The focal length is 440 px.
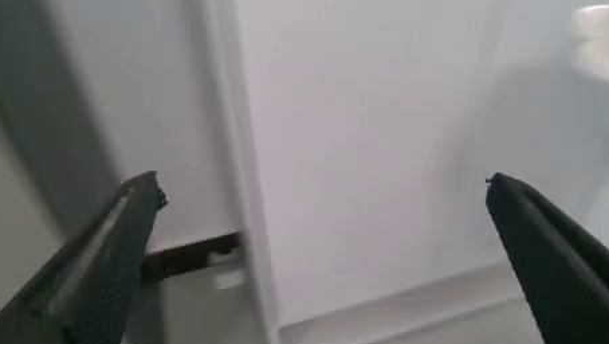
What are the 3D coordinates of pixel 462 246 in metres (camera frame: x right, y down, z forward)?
(0.258, 0.123, 0.718)

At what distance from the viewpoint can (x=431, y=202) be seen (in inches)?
23.95

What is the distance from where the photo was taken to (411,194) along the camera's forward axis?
58.2 centimetres

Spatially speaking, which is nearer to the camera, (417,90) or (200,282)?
(417,90)

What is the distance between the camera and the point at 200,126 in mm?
740

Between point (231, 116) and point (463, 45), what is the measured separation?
25.1 cm

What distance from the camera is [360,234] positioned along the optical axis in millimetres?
595

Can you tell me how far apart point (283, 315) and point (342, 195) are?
236 mm

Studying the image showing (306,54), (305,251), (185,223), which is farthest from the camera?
(185,223)

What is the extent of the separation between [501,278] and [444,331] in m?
0.15

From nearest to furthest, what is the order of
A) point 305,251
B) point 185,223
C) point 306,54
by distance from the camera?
point 306,54, point 305,251, point 185,223

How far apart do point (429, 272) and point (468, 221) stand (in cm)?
11.2

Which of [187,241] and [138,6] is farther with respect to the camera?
[187,241]

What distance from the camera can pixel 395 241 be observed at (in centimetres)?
63.3

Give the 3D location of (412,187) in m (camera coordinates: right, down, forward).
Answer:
(0.140, 0.021, 0.573)

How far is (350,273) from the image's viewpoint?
644 millimetres

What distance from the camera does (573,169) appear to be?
26.93 inches

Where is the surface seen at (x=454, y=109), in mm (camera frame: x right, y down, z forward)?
(173, -71, 517)

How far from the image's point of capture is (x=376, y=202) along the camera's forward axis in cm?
56.5

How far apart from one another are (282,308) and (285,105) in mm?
340

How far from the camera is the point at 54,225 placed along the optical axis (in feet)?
1.41

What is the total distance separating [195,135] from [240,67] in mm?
377
